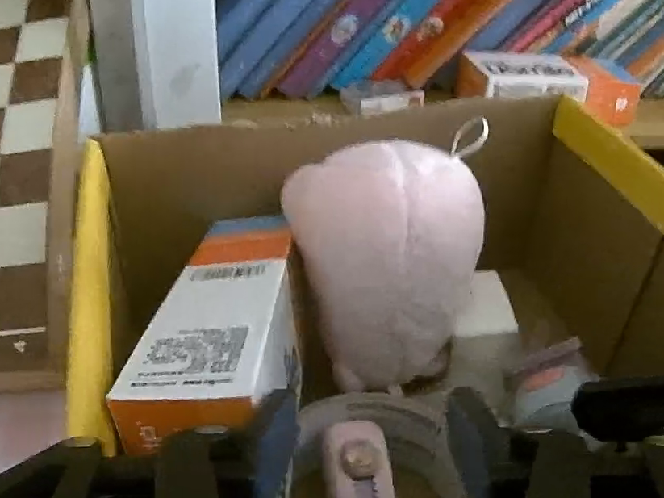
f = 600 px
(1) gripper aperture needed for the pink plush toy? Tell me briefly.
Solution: The estimated width of the pink plush toy is 7.0 centimeters.
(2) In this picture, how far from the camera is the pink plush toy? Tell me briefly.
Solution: Relative to the camera, the pink plush toy sits at a depth of 21.9 centimeters.
